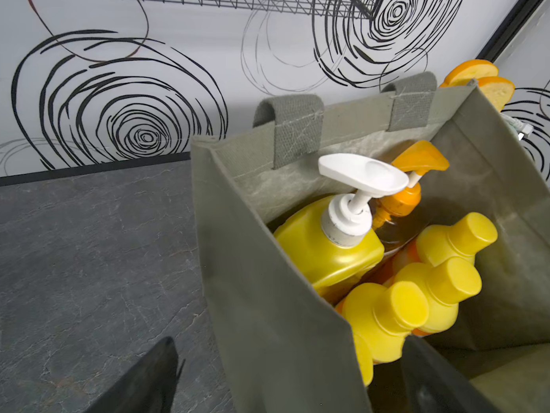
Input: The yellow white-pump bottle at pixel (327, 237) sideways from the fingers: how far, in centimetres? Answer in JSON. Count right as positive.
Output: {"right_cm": 3.0}
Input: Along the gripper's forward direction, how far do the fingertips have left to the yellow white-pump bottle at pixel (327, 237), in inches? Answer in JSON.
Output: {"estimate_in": 4.3}
